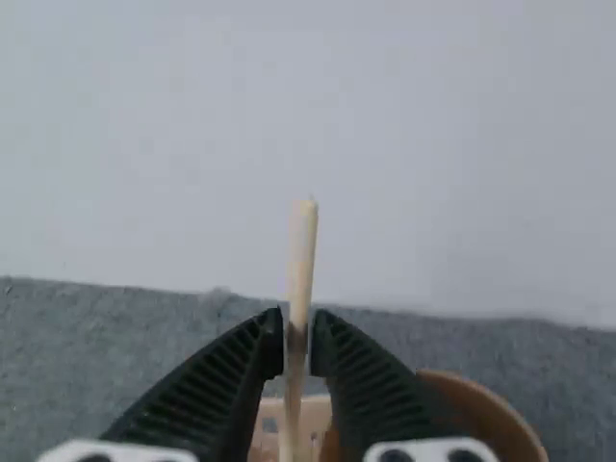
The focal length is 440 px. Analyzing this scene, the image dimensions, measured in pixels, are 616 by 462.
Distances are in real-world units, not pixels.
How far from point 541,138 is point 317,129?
6.11 inches

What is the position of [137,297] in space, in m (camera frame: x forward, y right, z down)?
(0.494, -0.187, 0.080)

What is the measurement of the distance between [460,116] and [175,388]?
27.3 cm

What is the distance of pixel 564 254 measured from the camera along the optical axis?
1.168ft

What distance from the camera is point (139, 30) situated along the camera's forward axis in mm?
310

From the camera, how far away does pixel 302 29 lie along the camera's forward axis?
0.29 metres

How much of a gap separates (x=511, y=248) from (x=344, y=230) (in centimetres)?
13.9

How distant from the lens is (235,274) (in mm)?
461

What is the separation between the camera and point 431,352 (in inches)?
15.25

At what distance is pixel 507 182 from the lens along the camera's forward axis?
0.32 metres

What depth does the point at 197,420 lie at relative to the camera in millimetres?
81

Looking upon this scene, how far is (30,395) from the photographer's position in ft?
1.35

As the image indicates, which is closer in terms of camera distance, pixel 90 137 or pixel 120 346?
pixel 90 137

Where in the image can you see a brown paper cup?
(478, 410)

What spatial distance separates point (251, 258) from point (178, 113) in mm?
160

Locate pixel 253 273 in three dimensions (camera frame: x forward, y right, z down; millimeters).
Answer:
(454, -52, 49)

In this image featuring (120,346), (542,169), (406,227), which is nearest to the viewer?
(542,169)

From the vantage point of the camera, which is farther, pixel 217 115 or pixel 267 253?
pixel 267 253

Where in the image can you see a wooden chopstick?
[299, 249]
